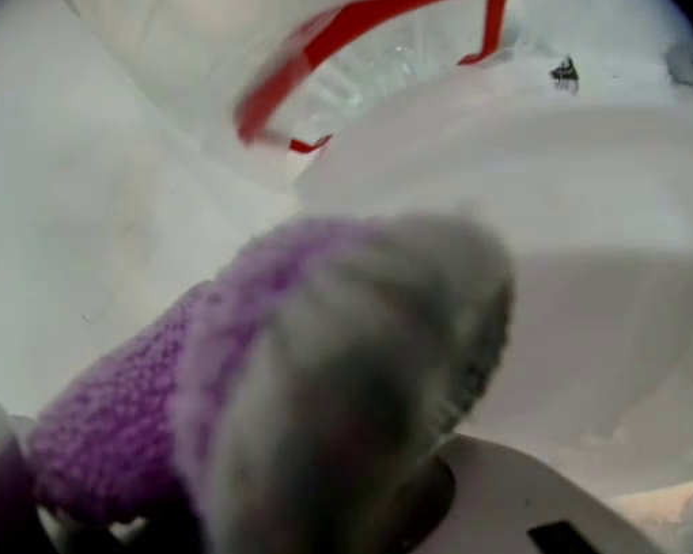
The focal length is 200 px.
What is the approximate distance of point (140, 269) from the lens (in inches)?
9.73

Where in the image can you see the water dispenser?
[602, 255]

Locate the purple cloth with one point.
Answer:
(114, 418)

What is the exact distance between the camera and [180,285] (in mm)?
293

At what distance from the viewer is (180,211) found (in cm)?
30.0

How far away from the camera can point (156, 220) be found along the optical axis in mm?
270

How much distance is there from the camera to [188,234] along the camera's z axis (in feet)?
1.013
